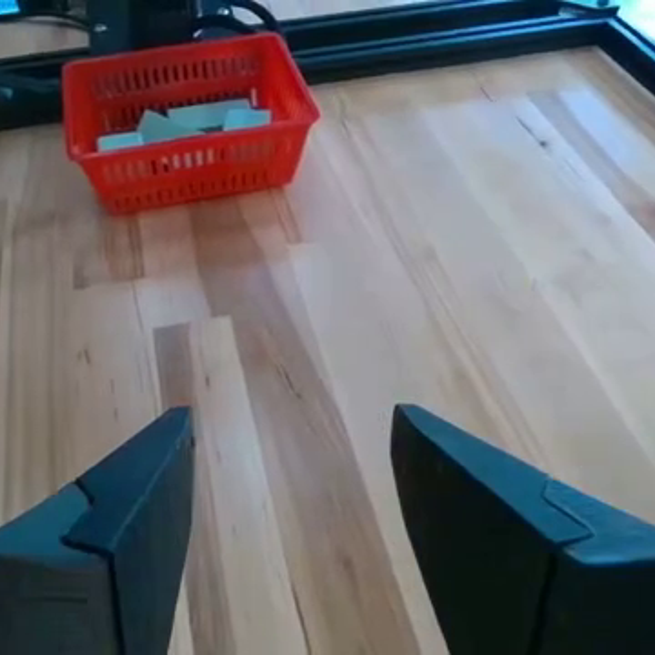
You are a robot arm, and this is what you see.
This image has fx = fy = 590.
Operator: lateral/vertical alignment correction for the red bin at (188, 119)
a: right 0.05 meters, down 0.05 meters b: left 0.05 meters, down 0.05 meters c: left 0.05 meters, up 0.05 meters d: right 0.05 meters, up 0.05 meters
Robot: c
